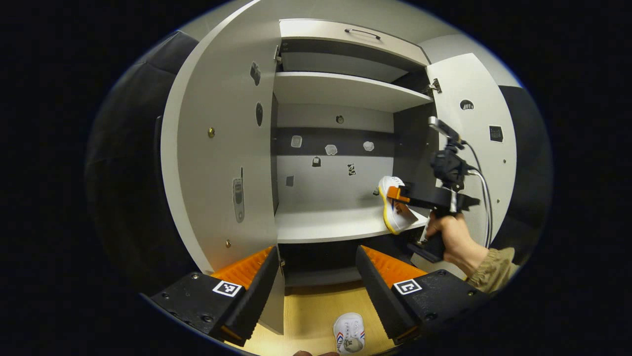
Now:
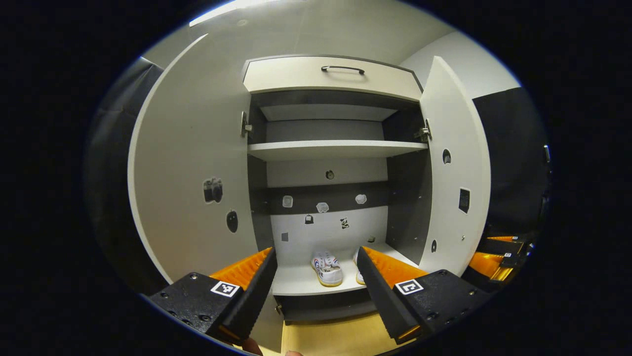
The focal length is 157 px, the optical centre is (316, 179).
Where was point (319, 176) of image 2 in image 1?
[329, 120]
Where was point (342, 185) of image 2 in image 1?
[351, 130]
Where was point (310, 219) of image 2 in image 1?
[317, 162]
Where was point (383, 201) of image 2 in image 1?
[389, 152]
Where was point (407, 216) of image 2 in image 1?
[415, 165]
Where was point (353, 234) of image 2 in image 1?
[359, 182]
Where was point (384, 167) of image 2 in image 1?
[391, 121]
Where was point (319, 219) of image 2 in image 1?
[327, 162]
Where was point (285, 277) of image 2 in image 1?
[287, 220]
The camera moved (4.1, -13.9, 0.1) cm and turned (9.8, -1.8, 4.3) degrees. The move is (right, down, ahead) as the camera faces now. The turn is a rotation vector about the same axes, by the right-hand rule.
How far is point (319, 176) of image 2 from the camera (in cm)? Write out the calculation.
Same point in image 1: (329, 120)
Lens distortion: too large to triangulate
Depth by eye ≈ 58.0 cm
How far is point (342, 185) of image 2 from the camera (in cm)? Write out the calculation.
Same point in image 1: (351, 130)
Lens distortion: too large to triangulate
Depth by eye ≈ 58.0 cm
